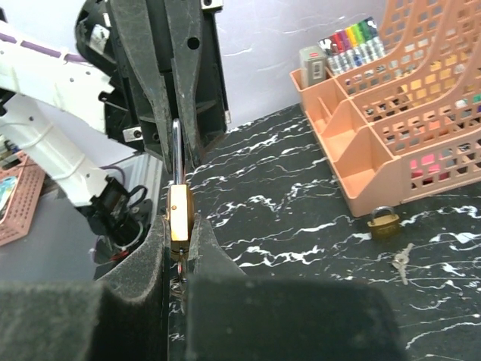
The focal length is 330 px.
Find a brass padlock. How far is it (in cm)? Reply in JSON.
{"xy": [382, 224], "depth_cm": 42.0}
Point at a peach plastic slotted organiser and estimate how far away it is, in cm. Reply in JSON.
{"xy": [419, 136], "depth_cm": 48.4}
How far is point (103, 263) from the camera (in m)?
0.653
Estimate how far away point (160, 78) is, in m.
0.191
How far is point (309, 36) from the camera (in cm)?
68.4
